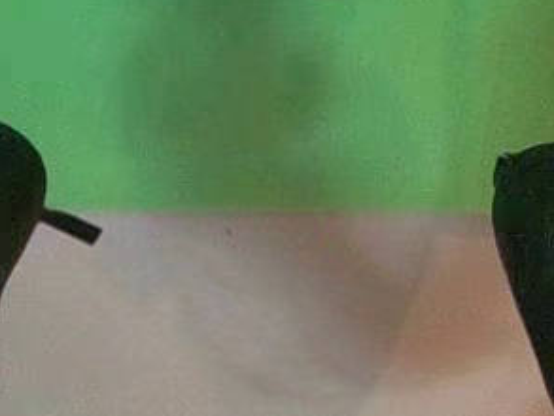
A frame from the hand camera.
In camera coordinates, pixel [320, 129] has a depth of 16 in.
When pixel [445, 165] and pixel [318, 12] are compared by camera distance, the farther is pixel [445, 165].
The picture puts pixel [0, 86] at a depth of 15 in.
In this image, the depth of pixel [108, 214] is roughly 18 in.
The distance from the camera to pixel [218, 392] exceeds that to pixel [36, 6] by 9 in.
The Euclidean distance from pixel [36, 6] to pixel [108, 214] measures 6 in.
